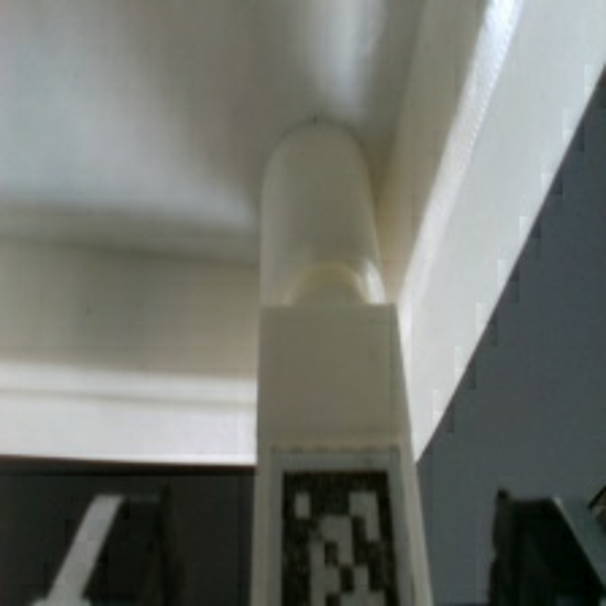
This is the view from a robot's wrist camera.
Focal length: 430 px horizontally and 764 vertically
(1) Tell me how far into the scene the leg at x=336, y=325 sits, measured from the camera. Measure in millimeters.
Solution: I'd estimate 93 mm.
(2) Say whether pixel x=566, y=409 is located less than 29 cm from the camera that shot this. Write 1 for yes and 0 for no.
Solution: 1
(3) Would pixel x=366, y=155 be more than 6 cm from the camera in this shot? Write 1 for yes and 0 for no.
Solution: 1
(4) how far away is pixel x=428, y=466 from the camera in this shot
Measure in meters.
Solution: Close to 0.217 m.
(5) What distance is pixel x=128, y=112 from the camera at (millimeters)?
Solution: Around 112 mm.
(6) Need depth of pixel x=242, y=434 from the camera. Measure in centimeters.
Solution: Roughly 13.3 cm from the viewpoint.
